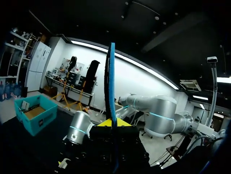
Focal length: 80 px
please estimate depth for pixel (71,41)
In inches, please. 93.8 inches
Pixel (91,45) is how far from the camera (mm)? 2595 millimetres
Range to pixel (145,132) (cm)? 243.4 centimetres
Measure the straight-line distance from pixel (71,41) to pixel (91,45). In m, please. 0.967 metres
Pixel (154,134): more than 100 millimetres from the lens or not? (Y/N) Y
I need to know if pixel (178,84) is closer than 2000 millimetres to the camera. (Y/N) N
